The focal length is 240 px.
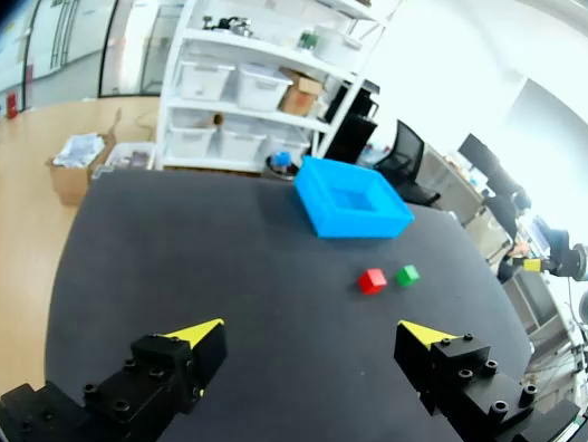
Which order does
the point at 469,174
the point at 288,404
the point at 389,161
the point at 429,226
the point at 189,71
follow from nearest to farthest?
the point at 288,404, the point at 429,226, the point at 189,71, the point at 389,161, the point at 469,174

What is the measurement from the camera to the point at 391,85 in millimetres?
1878

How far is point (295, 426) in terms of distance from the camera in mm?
179

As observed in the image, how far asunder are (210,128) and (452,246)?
1.38 metres

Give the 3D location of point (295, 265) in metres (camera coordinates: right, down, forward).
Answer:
(0.001, 0.067, 0.353)

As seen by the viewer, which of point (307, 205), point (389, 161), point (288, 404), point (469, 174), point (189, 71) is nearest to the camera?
point (288, 404)

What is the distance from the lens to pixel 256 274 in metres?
0.31

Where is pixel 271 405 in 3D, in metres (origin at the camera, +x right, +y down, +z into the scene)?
(-0.028, 0.193, 0.191)

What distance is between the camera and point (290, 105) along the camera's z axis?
1.36 metres

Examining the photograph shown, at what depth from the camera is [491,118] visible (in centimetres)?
229.3

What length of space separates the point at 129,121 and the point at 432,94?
10.325 ft

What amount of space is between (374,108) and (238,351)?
2045 mm

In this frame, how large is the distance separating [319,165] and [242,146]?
1.12 metres

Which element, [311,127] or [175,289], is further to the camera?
[311,127]

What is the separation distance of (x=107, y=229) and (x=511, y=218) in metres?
2.41

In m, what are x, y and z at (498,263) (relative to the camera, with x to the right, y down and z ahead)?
(1.861, 0.359, 1.527)

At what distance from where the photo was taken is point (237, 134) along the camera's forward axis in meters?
1.40

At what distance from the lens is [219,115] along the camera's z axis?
49.39 inches

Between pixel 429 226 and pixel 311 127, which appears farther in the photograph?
pixel 311 127

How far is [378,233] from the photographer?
1.584 ft

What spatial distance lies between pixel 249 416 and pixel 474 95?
3.51 m

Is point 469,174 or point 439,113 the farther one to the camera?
point 469,174

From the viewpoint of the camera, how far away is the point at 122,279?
0.22 m
